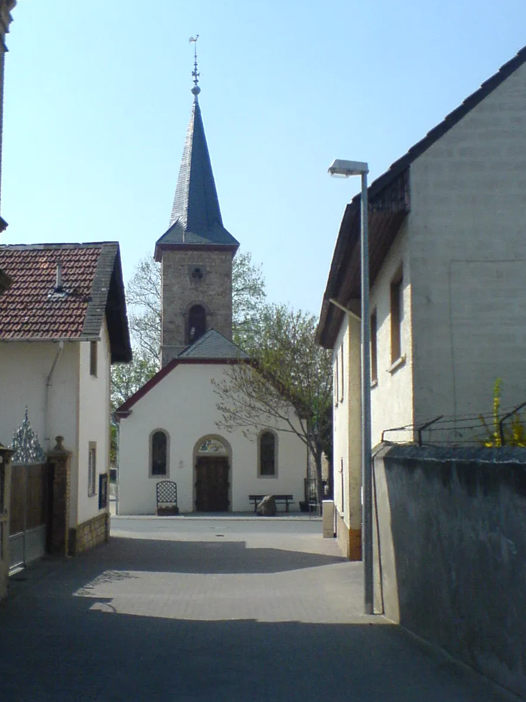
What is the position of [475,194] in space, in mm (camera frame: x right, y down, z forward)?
(2771, -2046, 13927)

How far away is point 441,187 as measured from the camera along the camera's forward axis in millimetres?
13918

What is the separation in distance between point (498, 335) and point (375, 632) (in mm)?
4058

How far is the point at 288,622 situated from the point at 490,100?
7.30m

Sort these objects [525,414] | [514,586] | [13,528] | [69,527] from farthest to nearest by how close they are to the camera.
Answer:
[69,527]
[13,528]
[525,414]
[514,586]

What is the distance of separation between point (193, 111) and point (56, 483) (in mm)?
43196

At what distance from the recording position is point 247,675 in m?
9.42

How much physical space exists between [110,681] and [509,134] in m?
8.86

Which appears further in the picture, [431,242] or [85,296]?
[85,296]

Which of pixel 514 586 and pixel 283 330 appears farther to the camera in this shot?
pixel 283 330

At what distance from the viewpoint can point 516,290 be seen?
45.0 feet

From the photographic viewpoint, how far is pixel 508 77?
1414 centimetres

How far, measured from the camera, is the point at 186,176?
6155 centimetres

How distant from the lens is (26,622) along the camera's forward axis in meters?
12.6

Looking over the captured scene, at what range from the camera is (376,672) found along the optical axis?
9.50 metres

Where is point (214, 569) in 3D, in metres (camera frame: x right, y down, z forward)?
(-1.01, 4.55, 21.95)

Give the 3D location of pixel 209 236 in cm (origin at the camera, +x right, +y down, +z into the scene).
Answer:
(-305, -651, 5993)

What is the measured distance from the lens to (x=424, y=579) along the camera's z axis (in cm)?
1102

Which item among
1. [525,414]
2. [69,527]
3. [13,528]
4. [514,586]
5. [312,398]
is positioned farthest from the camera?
[312,398]

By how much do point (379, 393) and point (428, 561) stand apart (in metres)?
6.42

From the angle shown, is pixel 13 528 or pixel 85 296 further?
pixel 85 296

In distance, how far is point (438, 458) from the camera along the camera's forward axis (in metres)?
10.3

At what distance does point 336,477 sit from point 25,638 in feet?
62.1
